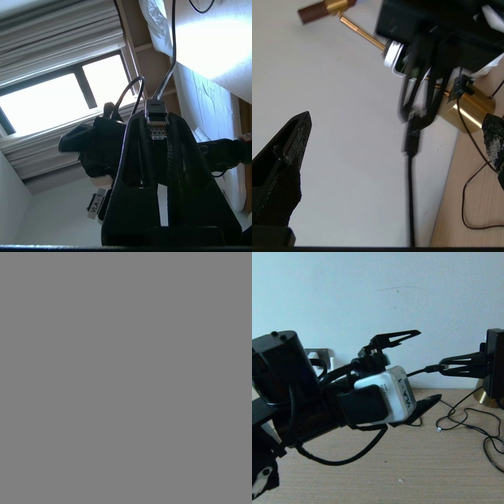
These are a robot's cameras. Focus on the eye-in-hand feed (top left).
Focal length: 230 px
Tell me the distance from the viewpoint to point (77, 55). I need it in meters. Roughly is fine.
Approximately 2.4 m
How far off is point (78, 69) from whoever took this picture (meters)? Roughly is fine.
Approximately 2.6 m
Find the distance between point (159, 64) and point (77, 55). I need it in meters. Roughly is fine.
Approximately 0.9 m
